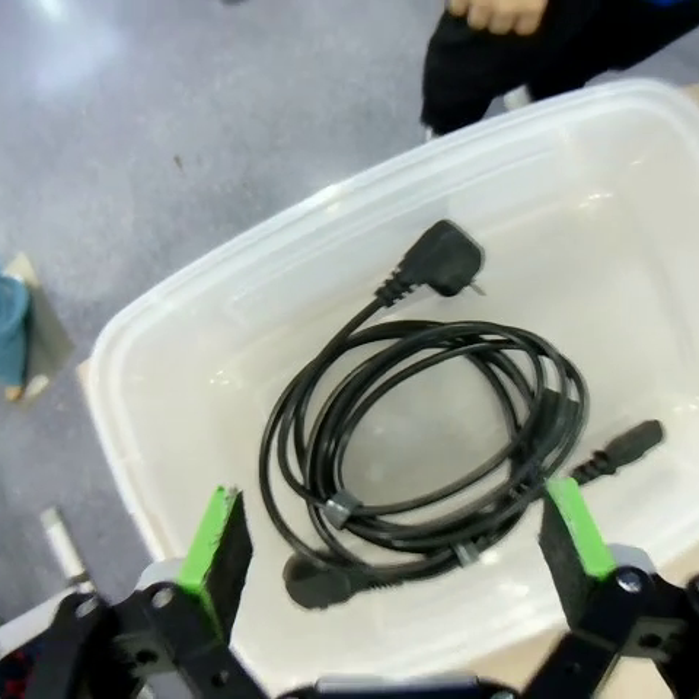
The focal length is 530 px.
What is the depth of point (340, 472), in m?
0.289
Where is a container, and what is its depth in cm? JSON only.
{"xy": [609, 204], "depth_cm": 30.9}
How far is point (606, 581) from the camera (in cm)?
9.5
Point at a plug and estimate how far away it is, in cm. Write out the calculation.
Position in the image: (444, 261)
Edge pixels: (408, 252), (452, 296)
Size in pixels = √((452 - 408)² + (296 - 252)²) = 62 px
True size ≈ 3.4 cm
Distance = focal length · true size / size in pixels = 530 · 3.4 / 62 = 29.1 cm
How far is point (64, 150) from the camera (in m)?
1.303
